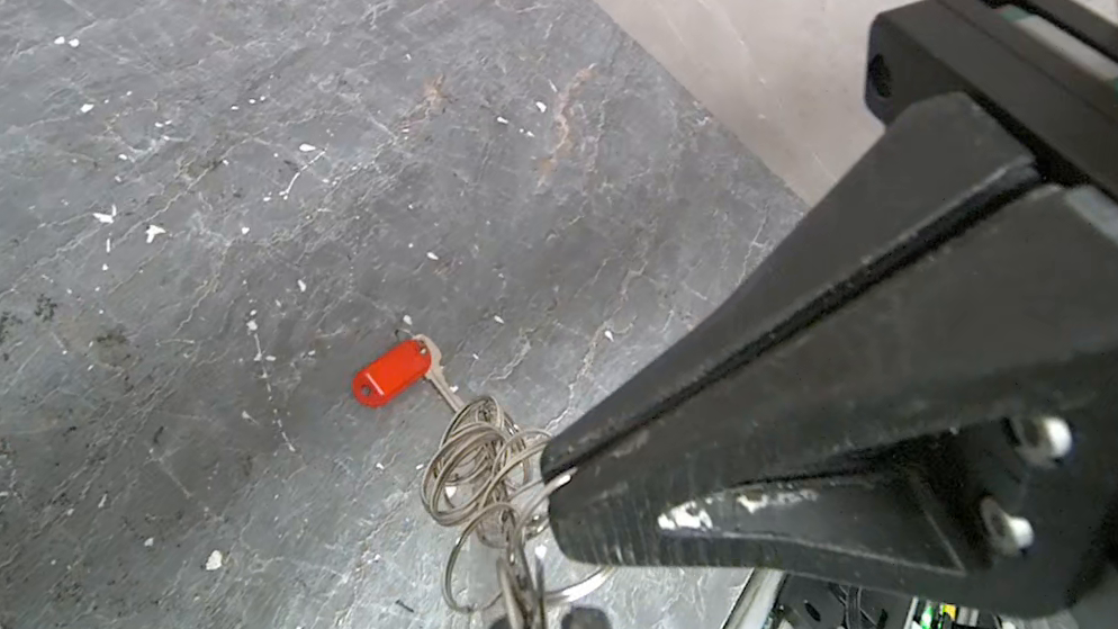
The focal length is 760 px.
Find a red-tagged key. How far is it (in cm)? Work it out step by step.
Pixel: (405, 361)
Endpoints: (356, 398), (427, 348)
Apparent span = √((427 − 356)² + (398 − 348)²) = 87 px
Physical span ≈ 4.6 cm
Distance from the camera = focal length × physical span / apparent span = 760 × 4.6 / 87 = 40.2 cm
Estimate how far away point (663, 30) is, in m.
0.809
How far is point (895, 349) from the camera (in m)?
0.090
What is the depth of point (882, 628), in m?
0.441
